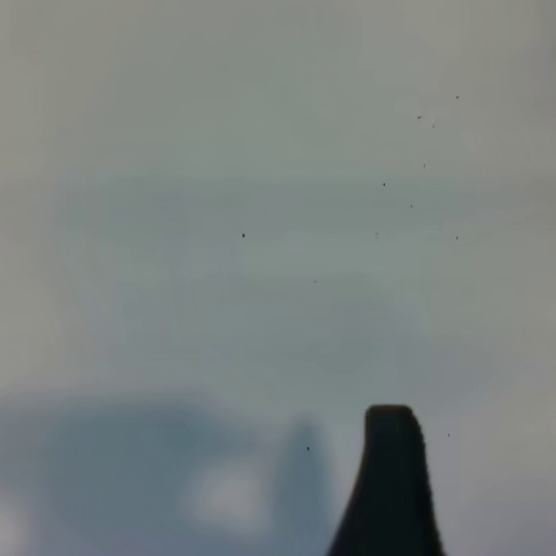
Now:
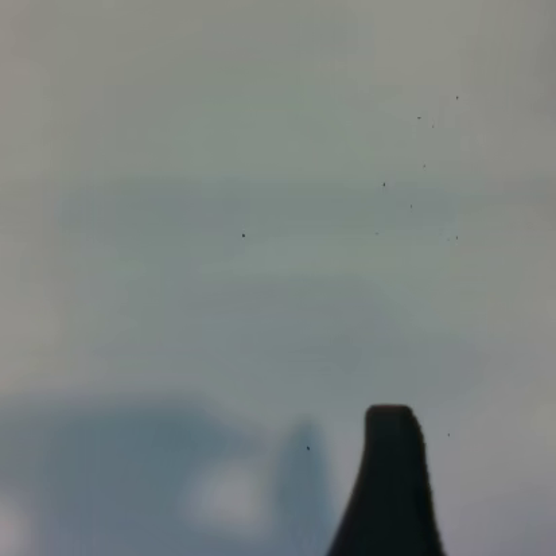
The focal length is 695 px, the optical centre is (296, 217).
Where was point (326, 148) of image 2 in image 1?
[326, 148]
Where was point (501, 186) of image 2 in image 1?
[501, 186]
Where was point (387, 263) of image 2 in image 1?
[387, 263]
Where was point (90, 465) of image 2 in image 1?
[90, 465]
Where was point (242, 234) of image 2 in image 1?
[242, 234]
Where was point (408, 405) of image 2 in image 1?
[408, 405]
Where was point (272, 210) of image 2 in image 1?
[272, 210]
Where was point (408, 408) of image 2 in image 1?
[408, 408]
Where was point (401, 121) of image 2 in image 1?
[401, 121]
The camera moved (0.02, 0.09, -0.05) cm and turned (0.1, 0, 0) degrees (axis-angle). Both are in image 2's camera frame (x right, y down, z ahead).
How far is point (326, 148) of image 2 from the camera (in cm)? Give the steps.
Same point in image 1: (326, 148)
Lens distortion: small
Corrected for the turn = (326, 148) rotated by (-0.1, 0, 0) degrees = (326, 149)
Shift in y = 149 - 148 = 1 px, too small to triangulate
Depth by eye ≈ 38.7 cm
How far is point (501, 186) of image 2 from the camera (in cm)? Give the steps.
Same point in image 1: (501, 186)
Lens distortion: small
Corrected for the turn = (501, 186) rotated by (-0.1, 0, 0) degrees = (501, 187)
Shift in y = 187 - 186 = 1 px, too small to triangulate
Depth by eye ≈ 37.5 cm
